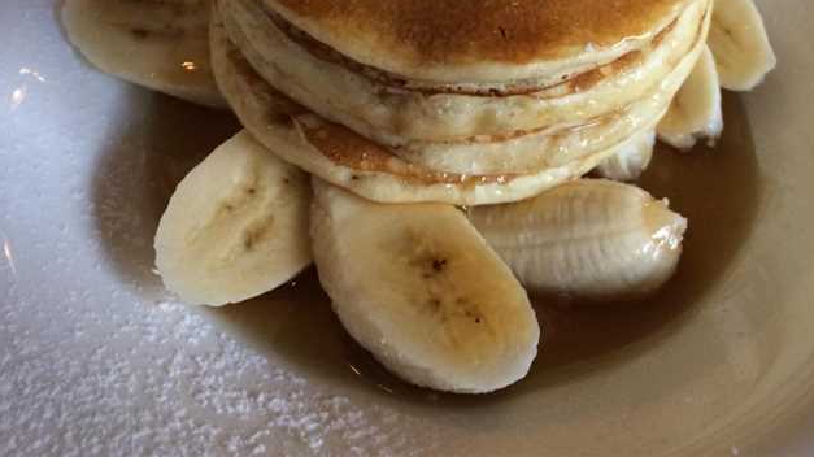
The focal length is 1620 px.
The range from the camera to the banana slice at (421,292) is 33.2 cm.
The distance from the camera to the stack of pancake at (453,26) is 32.2 cm.
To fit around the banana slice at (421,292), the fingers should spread 3.3 cm.
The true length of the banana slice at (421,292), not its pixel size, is 5.6 cm.
